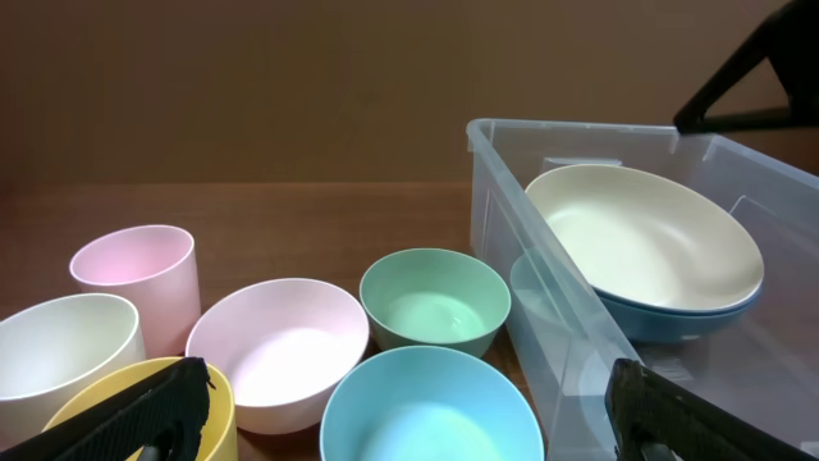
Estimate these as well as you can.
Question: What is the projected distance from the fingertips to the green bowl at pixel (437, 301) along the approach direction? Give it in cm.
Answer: About 24.4 centimeters, forward only.

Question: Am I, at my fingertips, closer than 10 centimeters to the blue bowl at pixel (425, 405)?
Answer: no

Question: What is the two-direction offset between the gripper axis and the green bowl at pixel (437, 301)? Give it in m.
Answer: The gripper should go 0.024 meters right and 0.153 meters down.

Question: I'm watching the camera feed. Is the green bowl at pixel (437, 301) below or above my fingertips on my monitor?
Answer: In the picture, the green bowl at pixel (437, 301) is above the fingertips.

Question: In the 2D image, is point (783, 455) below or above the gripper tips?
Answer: In the 2D image, point (783, 455) is below the gripper tips.

